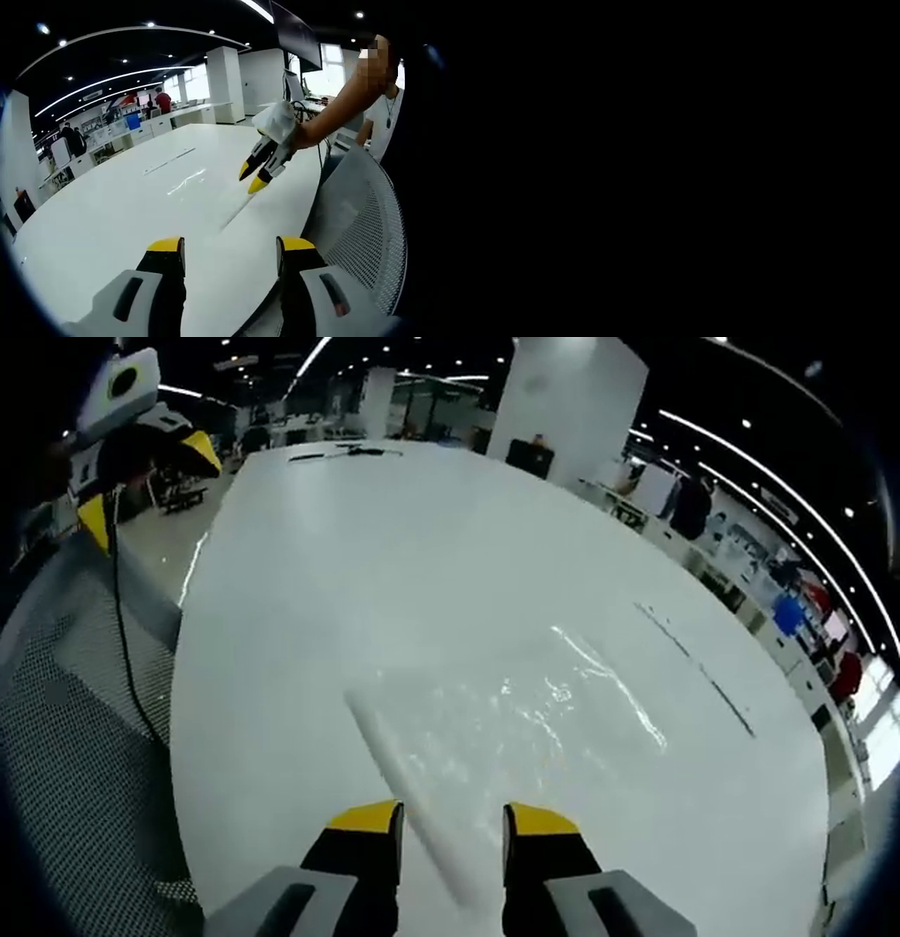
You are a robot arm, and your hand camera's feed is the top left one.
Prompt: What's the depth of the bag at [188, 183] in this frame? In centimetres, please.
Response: Somewhere near 46.3 cm.

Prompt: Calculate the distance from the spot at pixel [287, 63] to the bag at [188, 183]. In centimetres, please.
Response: Approximately 100.7 cm.

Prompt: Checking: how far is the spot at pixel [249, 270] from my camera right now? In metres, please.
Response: That's 0.205 m.

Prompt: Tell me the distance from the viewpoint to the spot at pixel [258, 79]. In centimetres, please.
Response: The depth is 430.5 cm.

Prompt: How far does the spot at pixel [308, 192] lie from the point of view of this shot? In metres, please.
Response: The spot at pixel [308, 192] sits about 0.350 m away.

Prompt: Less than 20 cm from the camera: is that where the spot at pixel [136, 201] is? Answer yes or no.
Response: No.

